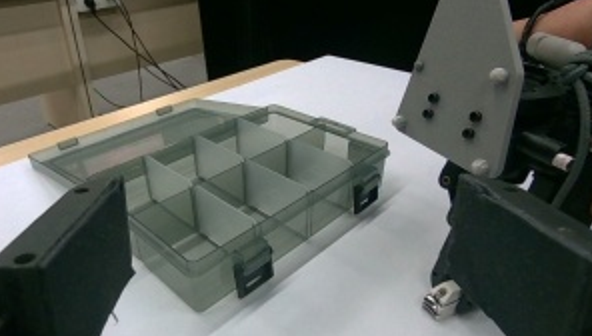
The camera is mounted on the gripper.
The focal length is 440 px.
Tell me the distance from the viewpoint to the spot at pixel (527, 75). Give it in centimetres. 18.8
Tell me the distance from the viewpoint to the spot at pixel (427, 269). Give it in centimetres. 28.8
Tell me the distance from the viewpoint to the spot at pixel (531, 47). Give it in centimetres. 19.6
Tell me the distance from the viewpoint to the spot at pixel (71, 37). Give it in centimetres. 122.6
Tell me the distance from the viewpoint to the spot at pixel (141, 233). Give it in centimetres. 25.4
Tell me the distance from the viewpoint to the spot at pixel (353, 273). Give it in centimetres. 28.3
